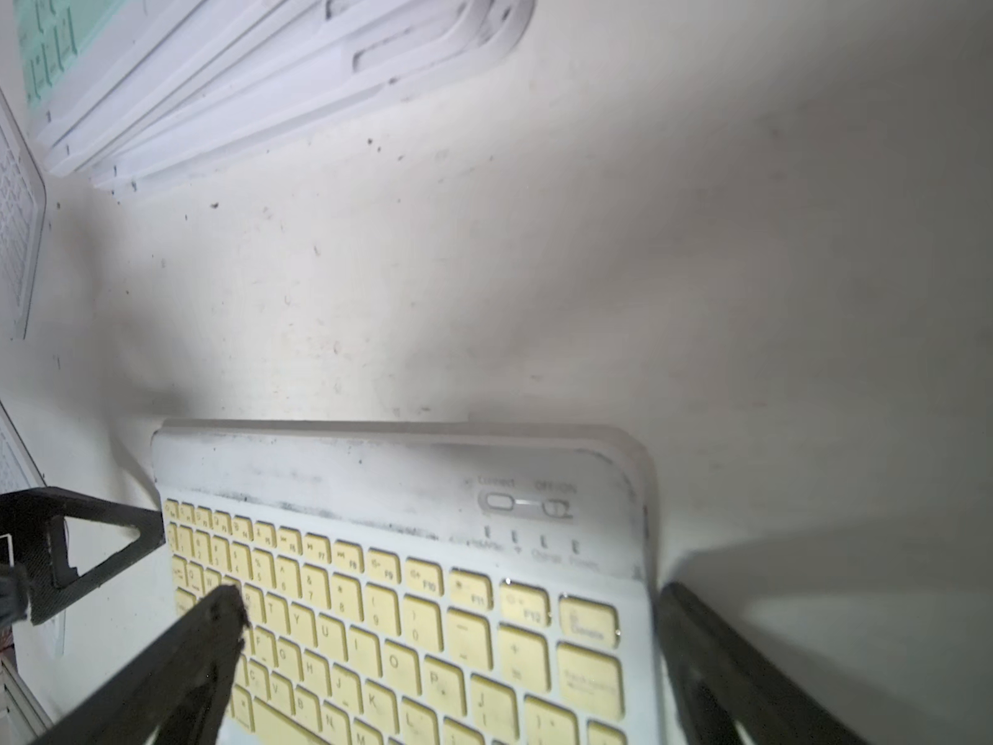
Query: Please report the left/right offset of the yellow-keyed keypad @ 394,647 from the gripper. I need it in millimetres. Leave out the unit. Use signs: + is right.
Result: -18
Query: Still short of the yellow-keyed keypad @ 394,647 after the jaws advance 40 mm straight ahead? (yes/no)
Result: No.
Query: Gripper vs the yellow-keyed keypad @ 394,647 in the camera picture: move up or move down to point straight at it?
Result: down
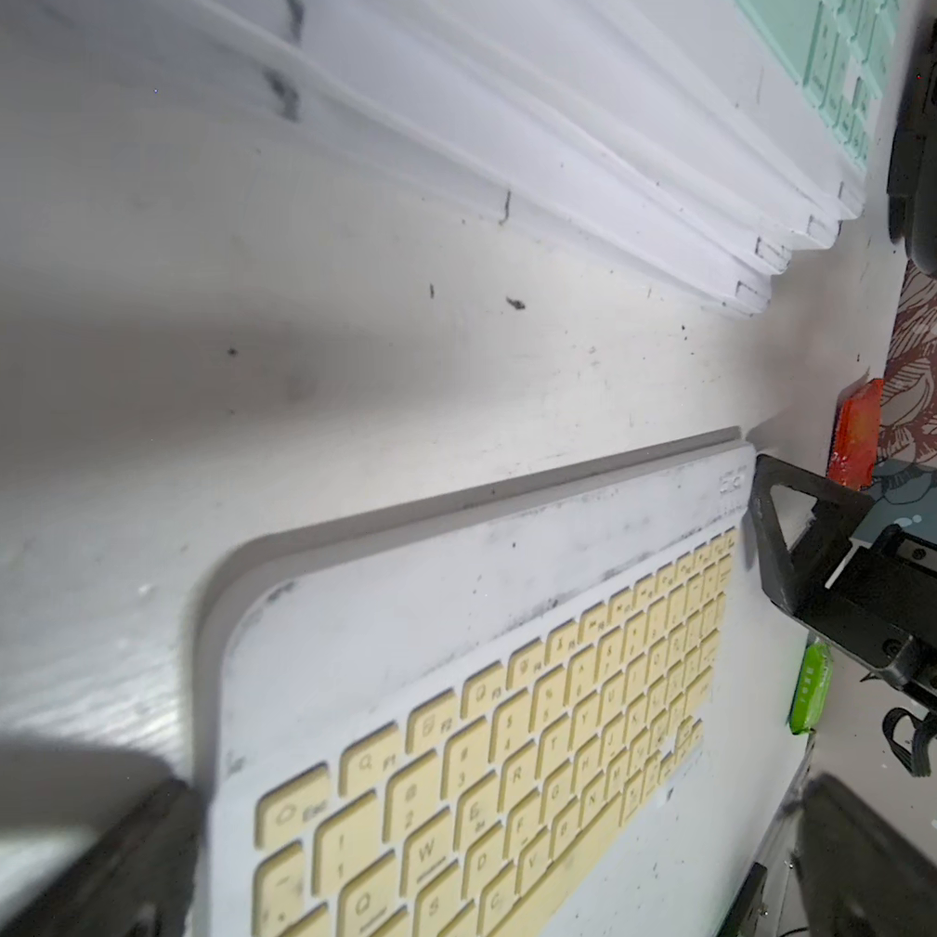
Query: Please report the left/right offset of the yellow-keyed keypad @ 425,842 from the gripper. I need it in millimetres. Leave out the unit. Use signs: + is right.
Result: -15
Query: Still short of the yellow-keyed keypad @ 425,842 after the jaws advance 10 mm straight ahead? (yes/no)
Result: Yes.
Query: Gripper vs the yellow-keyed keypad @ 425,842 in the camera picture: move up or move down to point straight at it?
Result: down
